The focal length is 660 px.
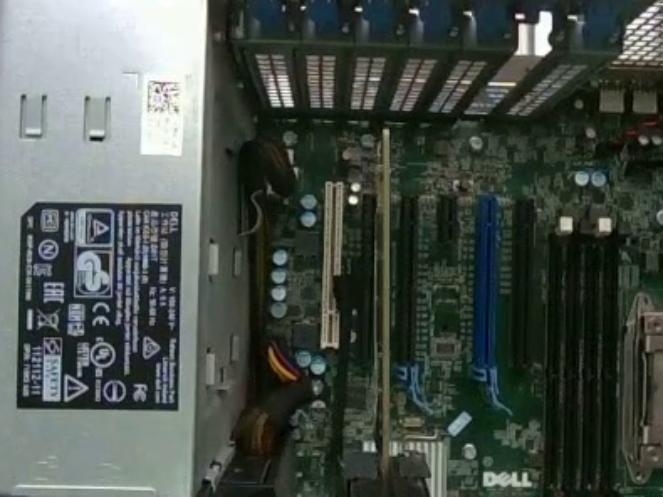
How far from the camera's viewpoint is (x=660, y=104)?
1.136 feet

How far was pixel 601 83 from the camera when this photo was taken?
342 millimetres

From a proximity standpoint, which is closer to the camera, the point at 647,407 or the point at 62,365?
the point at 62,365

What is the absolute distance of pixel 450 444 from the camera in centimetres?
34.9

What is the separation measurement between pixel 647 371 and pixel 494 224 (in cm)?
11.5

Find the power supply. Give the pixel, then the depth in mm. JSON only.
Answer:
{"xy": [99, 182], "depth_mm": 209}

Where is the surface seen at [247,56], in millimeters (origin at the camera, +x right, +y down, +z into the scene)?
(-33, -76, 264)

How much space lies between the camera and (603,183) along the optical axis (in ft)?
1.159

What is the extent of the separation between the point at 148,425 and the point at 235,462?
6.8cm

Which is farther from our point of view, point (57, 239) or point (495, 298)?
point (495, 298)

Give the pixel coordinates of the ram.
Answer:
[388, 284]

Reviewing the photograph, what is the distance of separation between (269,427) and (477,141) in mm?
186

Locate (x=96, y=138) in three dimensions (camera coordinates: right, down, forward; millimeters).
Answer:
(-74, -34, 209)

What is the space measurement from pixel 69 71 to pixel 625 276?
29.0 cm

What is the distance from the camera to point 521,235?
347mm

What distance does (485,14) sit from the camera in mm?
236

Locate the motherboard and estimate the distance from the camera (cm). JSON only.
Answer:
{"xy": [652, 232], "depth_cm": 35.4}

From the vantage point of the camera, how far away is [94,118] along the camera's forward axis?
0.209 m

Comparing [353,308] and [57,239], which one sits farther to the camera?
[353,308]

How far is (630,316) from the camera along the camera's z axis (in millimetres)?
351
